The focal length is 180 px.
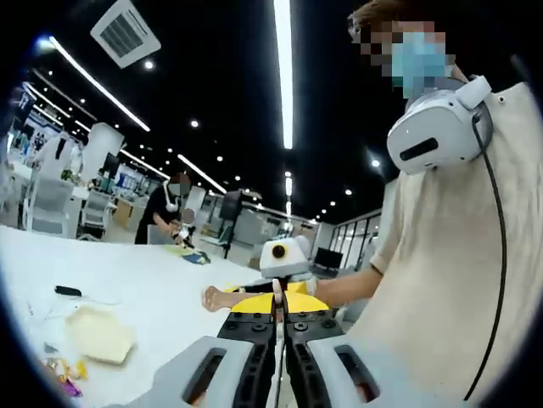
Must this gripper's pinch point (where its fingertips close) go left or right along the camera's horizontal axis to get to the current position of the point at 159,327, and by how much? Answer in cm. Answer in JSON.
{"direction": "left", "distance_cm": 37.4}

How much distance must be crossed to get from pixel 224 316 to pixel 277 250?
0.595 metres

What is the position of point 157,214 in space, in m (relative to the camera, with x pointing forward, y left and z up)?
(1.363, 1.056, -0.059)

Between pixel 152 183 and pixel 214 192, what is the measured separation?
7.102ft

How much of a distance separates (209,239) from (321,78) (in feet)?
7.926

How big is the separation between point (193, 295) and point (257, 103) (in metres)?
2.660

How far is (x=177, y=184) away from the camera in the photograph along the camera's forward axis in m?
1.497

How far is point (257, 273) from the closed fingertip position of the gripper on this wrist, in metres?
1.700

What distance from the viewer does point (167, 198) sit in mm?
1453

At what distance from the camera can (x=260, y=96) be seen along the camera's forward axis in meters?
2.291

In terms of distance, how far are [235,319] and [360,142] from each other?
121.10 inches

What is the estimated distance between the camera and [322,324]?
2.58 inches

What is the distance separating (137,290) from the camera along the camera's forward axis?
1.765 ft

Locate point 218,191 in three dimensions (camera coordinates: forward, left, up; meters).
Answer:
(5.634, 1.847, 0.531)

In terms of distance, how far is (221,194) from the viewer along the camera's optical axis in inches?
220.78

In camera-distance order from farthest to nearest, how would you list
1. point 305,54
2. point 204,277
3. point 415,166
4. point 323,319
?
point 305,54
point 204,277
point 415,166
point 323,319

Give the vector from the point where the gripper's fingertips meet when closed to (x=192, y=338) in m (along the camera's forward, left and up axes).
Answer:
(0.300, 0.268, -0.374)

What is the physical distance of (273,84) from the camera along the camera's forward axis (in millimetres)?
2022

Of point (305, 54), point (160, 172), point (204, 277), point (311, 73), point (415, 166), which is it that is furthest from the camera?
point (160, 172)

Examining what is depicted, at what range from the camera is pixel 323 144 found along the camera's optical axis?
2923 millimetres

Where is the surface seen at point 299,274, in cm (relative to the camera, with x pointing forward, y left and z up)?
(27.3, -3.8, -10.7)

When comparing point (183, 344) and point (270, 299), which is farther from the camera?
point (183, 344)

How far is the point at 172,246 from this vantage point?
1.511 metres

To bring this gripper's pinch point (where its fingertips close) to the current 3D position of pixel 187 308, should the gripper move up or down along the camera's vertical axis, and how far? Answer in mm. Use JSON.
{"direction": "down", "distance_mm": 374}

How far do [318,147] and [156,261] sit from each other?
2.967 metres

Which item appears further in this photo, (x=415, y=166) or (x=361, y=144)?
(x=361, y=144)
